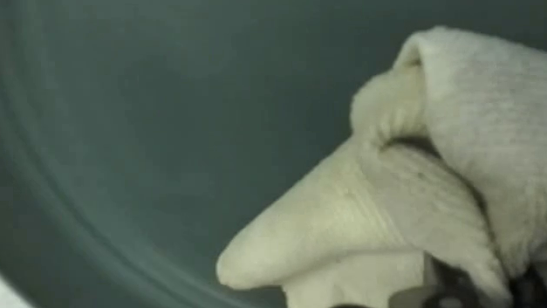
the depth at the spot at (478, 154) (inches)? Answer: 5.1
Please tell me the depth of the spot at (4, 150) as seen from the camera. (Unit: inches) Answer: 8.5
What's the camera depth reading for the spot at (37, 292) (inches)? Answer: 8.9
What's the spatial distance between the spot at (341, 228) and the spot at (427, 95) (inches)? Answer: 1.7
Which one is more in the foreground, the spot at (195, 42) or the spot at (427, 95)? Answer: spot at (427, 95)
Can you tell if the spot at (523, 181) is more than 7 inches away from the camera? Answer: no
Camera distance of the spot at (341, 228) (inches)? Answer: 6.3
